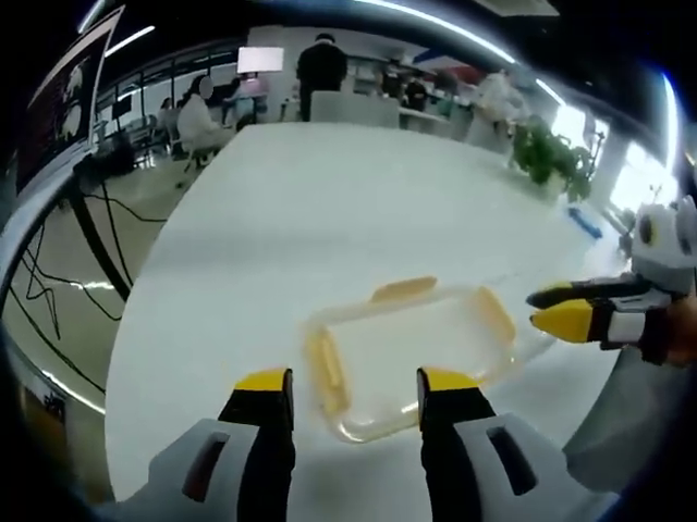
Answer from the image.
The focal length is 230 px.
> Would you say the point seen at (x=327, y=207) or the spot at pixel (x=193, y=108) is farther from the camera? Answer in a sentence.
The spot at pixel (x=193, y=108) is further.
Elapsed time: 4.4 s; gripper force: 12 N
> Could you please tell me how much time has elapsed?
The elapsed time is 4.4 s.
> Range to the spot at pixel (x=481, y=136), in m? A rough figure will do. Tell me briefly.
1.25 m from the camera.
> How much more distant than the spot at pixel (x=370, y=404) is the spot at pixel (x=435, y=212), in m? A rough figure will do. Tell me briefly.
About 0.22 m further away.
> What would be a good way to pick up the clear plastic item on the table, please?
Grip it gently by an edge.
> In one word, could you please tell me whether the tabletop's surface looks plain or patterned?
Plain
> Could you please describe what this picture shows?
A wide-angle view from a gripper shows a clear plastic lid-like object with yellowish clips on a white table, with another gripper at the right and people in a bright room behind.
